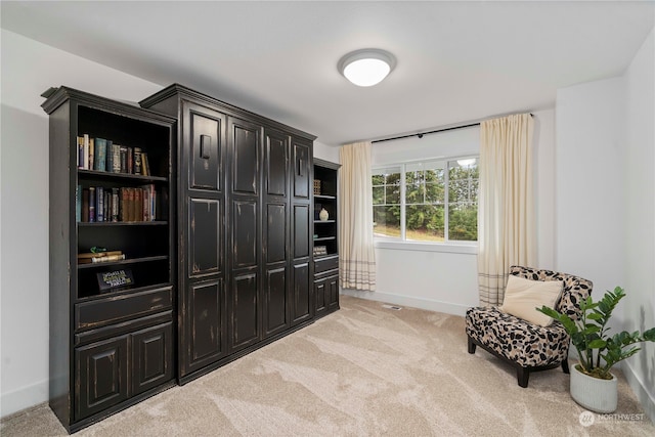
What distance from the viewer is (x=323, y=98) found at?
3094 mm

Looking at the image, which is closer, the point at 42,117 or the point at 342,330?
the point at 42,117

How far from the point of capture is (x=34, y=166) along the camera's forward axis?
2062 millimetres

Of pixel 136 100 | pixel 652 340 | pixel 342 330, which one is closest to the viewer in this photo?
pixel 652 340

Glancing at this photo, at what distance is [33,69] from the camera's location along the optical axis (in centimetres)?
206

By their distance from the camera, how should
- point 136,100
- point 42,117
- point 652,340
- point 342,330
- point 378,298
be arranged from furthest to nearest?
point 378,298 > point 342,330 > point 136,100 > point 42,117 > point 652,340

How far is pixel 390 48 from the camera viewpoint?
7.05ft

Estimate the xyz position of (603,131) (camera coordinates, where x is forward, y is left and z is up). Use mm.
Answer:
(2666, -2474, 780)

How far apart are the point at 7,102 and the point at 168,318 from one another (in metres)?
1.80

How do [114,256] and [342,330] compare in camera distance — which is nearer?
[114,256]

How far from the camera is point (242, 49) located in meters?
2.16

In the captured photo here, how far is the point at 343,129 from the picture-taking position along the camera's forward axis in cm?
416

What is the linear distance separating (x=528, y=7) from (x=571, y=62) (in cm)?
102

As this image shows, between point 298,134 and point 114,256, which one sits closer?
point 114,256

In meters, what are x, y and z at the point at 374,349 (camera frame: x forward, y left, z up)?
(2.95, -0.46, -1.30)

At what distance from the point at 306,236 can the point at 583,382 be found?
8.97 ft

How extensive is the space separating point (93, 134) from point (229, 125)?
102 cm

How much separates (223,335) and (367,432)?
1443mm

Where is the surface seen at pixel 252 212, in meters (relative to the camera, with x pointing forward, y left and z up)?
(2.91, 0.74, 0.06)

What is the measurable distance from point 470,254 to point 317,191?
7.46 feet

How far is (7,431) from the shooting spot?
1.80 meters

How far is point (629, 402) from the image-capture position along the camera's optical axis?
208cm

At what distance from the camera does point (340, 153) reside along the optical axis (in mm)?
4965
